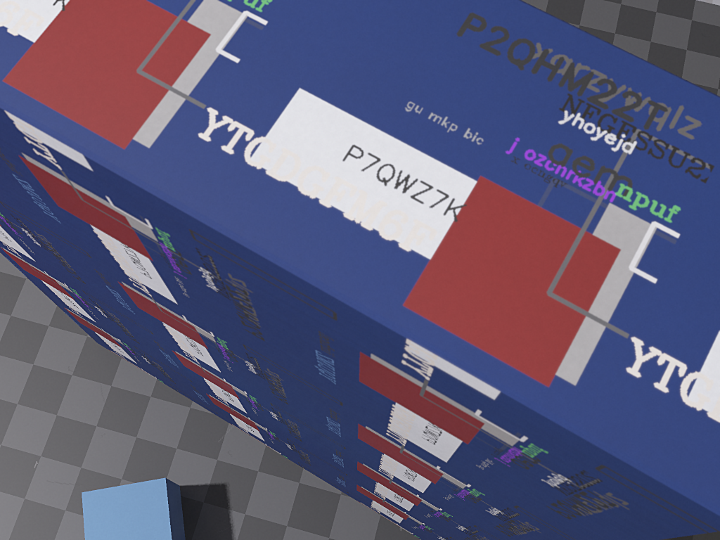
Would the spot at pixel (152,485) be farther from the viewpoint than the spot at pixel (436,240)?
yes
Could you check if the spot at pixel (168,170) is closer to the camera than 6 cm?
no
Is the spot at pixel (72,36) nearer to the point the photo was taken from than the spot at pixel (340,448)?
yes
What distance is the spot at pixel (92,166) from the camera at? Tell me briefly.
About 12.6 cm from the camera.
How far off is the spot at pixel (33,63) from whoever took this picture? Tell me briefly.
About 12.7 cm from the camera.
